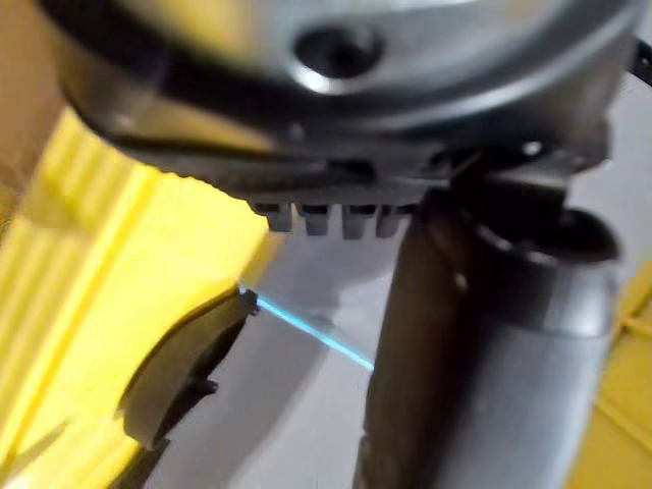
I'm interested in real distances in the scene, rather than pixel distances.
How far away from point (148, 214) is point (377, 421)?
142mm

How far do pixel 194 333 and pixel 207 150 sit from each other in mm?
291

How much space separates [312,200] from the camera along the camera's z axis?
0.251ft

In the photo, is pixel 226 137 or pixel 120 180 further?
pixel 120 180

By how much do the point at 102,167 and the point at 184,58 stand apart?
0.410 ft

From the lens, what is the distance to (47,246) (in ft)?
0.466

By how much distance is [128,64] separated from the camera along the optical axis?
0.134 ft

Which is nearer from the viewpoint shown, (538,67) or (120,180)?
(538,67)

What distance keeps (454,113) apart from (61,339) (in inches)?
7.98

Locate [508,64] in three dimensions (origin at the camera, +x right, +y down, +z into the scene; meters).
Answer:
(0.022, -0.025, 0.039)

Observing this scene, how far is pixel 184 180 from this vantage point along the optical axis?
0.531 feet

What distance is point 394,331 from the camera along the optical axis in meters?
0.068

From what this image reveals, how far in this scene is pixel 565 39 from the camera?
0.122 ft

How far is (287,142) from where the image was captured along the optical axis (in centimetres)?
4.7

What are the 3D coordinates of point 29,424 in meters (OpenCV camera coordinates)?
(-0.169, 0.088, 0.161)

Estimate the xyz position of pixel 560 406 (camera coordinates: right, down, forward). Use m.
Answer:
(0.036, 0.023, 0.049)

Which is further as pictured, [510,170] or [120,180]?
[120,180]

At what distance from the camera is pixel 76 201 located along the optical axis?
0.137 metres

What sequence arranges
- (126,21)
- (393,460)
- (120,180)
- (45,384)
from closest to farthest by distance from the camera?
1. (126,21)
2. (393,460)
3. (120,180)
4. (45,384)

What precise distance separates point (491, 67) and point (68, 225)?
0.576 ft

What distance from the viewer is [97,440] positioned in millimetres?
259

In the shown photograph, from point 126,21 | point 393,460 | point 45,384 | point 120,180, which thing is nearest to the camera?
point 126,21

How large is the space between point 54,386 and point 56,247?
81 mm
